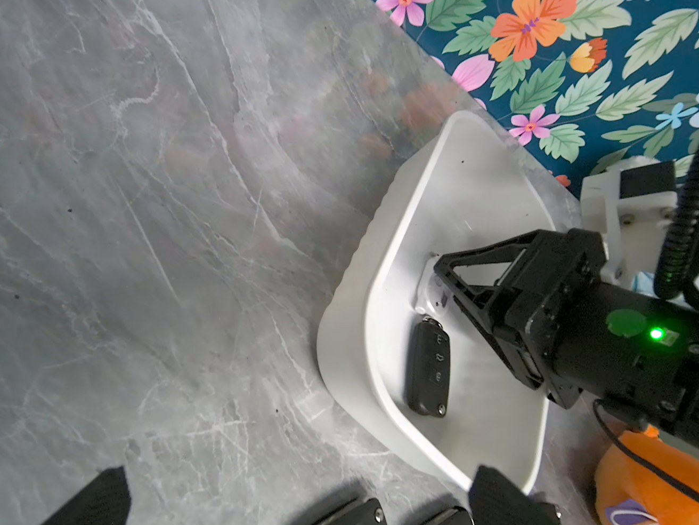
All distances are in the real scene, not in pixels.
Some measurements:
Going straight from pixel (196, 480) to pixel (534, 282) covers 0.194 metres.
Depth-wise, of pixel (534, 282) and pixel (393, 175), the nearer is pixel (534, 282).
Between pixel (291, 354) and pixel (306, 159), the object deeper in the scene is pixel (306, 159).
